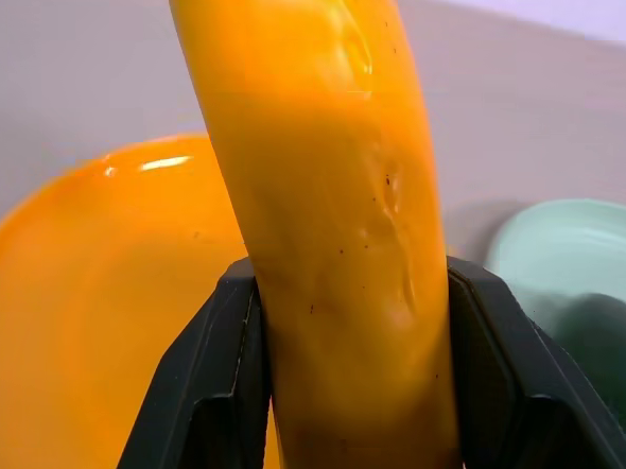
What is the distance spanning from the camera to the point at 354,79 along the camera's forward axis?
0.207 ft

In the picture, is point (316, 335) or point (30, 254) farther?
point (30, 254)

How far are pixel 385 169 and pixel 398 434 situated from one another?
0.143ft

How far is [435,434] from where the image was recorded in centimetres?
7.1

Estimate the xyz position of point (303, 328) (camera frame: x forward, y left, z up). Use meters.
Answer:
(0.068, 0.001, -0.015)

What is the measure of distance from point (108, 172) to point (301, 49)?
0.19 metres

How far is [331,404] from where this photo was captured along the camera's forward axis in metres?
0.07

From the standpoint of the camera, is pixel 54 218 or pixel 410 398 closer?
pixel 410 398

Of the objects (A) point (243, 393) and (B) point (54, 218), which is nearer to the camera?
(A) point (243, 393)

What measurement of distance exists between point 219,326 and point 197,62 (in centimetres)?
4.3

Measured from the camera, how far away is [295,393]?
73mm

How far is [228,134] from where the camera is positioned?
0.219 ft

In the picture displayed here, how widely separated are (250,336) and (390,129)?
0.130 ft

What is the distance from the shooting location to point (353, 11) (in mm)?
64

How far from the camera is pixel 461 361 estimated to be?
72mm

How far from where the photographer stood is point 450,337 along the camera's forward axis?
0.07 meters

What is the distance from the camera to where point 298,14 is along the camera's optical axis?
0.06 meters

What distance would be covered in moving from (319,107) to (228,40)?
1.7 centimetres

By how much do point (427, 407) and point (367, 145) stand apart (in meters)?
0.04

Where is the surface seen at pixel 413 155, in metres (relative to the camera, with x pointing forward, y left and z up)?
(0.068, -0.016, 0.013)

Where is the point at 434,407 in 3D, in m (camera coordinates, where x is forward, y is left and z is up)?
(0.070, -0.020, -0.029)
